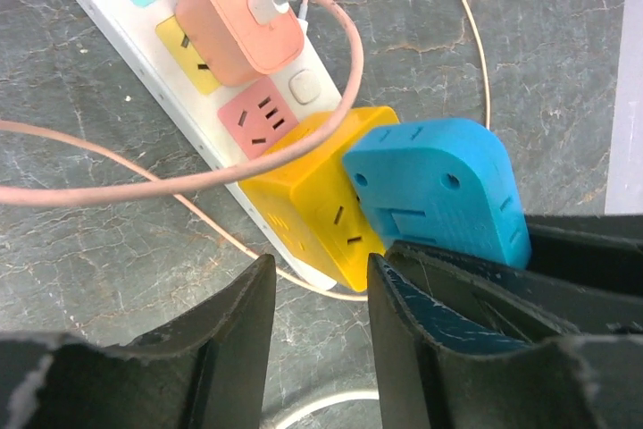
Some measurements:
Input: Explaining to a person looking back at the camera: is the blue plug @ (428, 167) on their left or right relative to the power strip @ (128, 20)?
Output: left
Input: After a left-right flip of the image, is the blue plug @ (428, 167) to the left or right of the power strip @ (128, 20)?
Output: left
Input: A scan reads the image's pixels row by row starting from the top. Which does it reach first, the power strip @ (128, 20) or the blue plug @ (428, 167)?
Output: the power strip
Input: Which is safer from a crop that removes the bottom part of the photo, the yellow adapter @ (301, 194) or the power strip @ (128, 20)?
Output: the power strip
